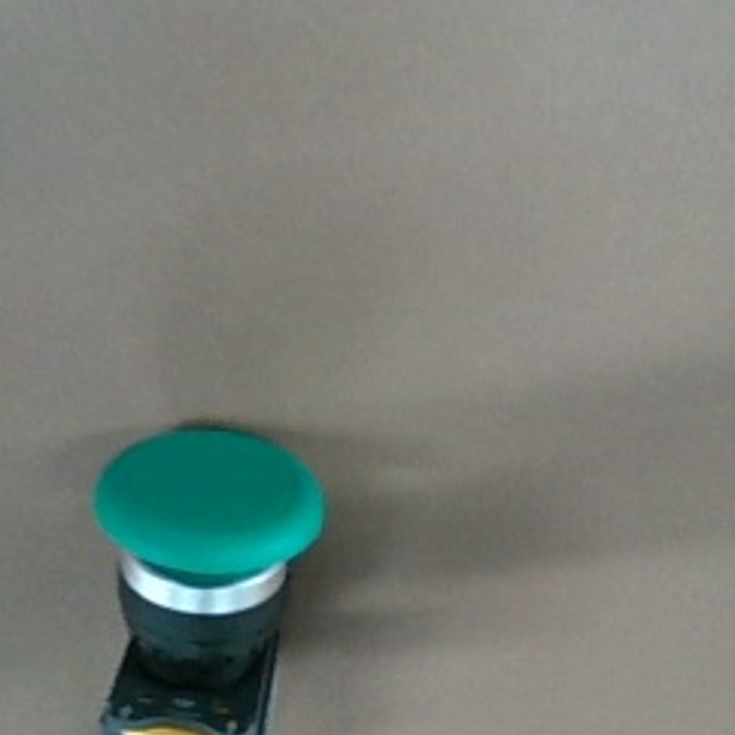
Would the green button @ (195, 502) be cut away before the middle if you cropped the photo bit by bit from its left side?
yes
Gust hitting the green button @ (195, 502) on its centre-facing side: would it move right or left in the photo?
left
